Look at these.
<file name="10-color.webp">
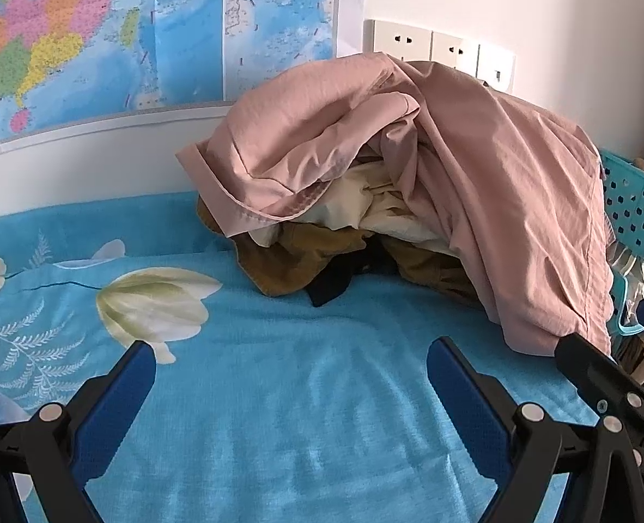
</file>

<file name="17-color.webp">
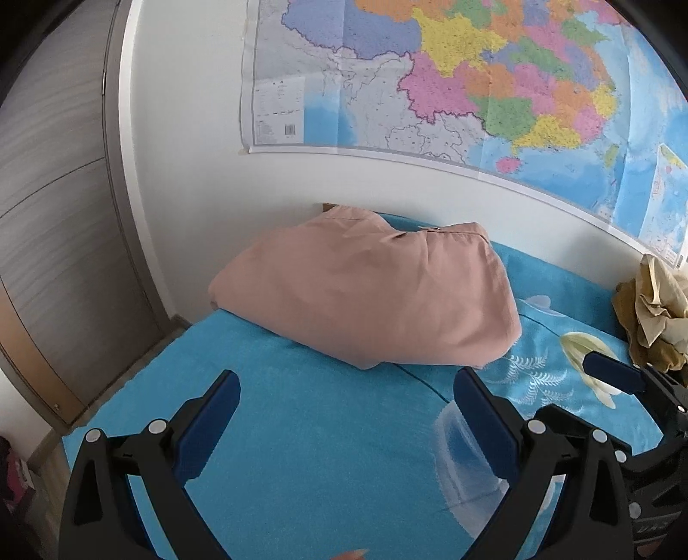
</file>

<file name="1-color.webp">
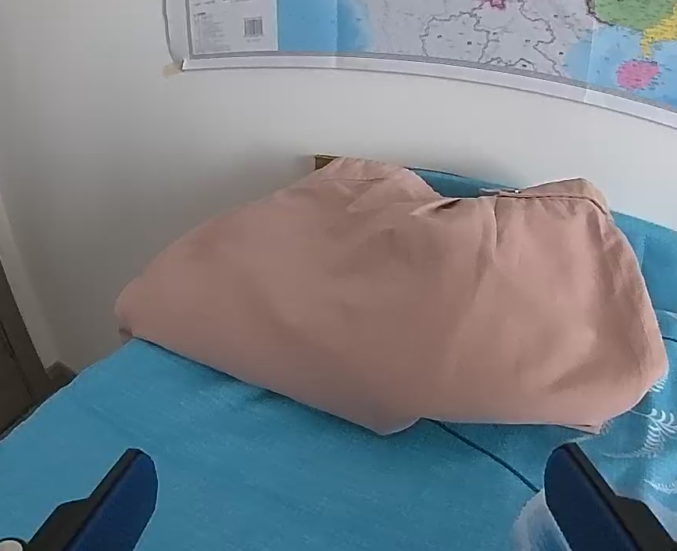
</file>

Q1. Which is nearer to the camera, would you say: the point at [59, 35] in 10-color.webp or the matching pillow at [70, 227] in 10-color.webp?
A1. point at [59, 35] in 10-color.webp

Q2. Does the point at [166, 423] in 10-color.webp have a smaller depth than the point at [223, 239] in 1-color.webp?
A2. yes

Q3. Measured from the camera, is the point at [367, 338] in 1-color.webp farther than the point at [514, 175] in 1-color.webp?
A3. no

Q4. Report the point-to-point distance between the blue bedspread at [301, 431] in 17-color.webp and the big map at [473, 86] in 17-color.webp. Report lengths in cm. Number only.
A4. 47

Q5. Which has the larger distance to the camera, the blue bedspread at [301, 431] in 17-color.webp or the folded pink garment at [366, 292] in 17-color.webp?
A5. folded pink garment

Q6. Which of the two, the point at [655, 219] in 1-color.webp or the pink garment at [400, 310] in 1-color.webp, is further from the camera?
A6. point at [655, 219] in 1-color.webp

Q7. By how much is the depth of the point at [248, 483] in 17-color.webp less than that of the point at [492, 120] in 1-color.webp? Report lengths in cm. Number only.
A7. 27

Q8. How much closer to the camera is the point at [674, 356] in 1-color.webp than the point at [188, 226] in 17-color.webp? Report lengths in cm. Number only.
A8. 46

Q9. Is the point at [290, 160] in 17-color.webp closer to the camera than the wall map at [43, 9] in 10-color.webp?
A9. no

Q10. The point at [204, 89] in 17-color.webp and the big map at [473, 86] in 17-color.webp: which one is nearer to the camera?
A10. big map at [473, 86] in 17-color.webp

